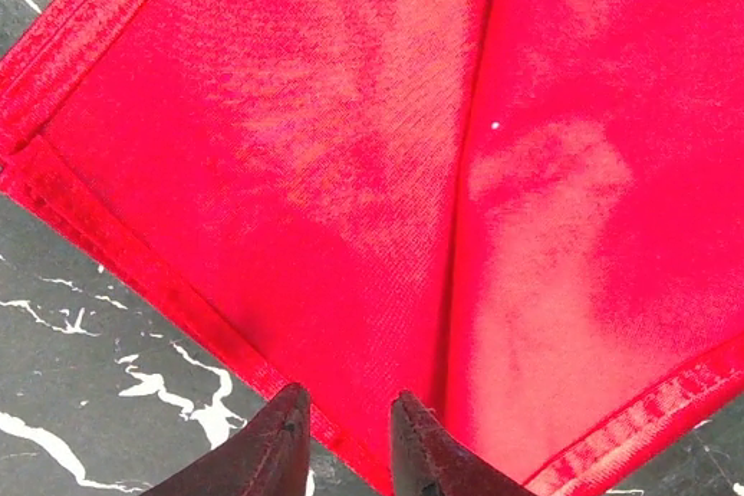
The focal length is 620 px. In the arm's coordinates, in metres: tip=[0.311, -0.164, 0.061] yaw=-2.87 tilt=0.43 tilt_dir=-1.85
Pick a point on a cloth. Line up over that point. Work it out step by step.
Cloth: pixel (513, 193)
Spot straight below the gripper: (314, 311)
Error right in the picture ≈ 0.059 m
Error up in the picture ≈ 0.032 m
Picture right, in the arm's axes = (cos(yaw), sin(yaw)) = (cos(-2.87), sin(-2.87)) = (-0.963, -0.268)
Picture up, in the arm's axes = (-sin(yaw), cos(yaw)) = (0.268, -0.963)
Move = error right × picture right + error up × picture up = 0.059 × (-0.963, -0.268) + 0.032 × (0.268, -0.963) = (-0.048, -0.047) m
Goal = tip + move = (0.311, -0.164) + (-0.048, -0.047) = (0.263, -0.211) m
Distance to move = √((-0.048)² + (-0.047)²) = 0.067 m
Already lined up (within 0.02 m)? 0.067 ≥ 0.02, so no
